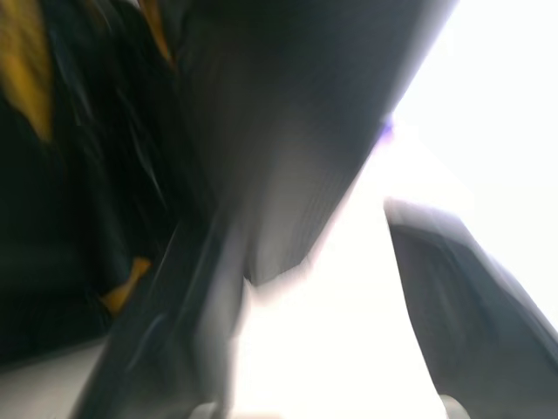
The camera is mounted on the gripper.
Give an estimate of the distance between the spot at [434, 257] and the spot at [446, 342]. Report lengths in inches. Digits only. 0.7
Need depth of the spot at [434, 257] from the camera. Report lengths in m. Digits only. 0.071
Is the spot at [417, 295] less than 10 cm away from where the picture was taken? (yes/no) yes
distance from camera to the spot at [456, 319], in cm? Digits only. 6.6
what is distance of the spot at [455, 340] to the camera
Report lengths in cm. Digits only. 6.6
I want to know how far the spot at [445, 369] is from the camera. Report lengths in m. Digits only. 0.067
